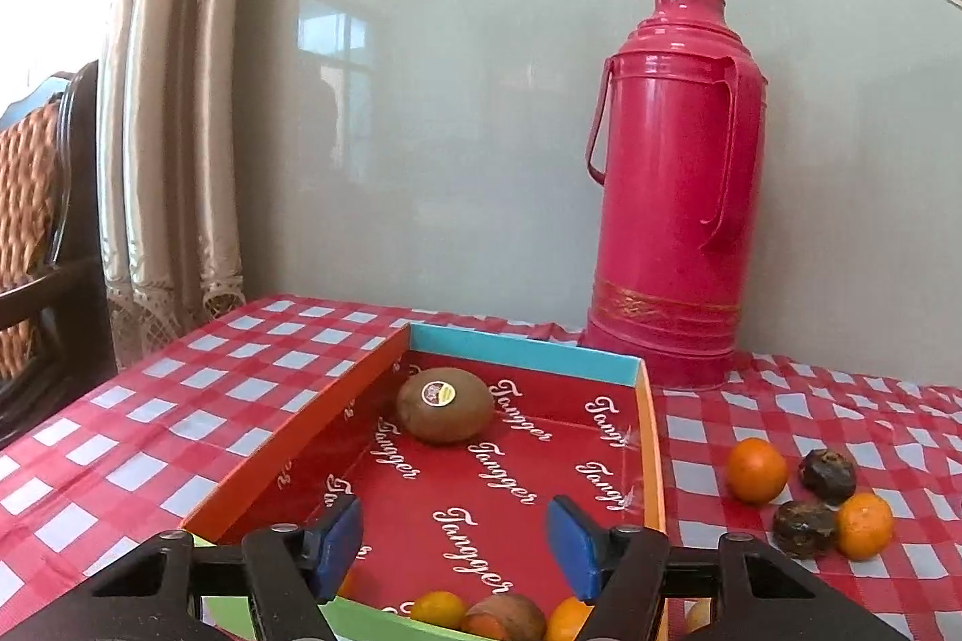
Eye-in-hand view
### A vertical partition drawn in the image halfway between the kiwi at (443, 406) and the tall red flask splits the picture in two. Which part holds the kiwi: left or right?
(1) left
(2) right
1

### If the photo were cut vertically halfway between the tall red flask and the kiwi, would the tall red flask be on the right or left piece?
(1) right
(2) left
1

